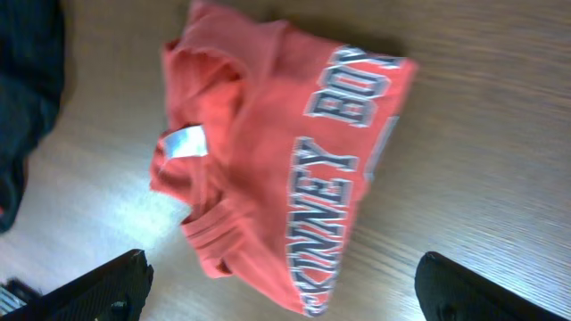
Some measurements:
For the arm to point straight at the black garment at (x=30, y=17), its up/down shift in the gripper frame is 8.3 centimetres up.
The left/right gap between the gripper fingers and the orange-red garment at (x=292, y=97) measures 0.6 centimetres to the right.
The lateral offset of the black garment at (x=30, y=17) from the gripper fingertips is 28.9 centimetres to the left.
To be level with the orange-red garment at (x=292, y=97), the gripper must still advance 15.1 centimetres.
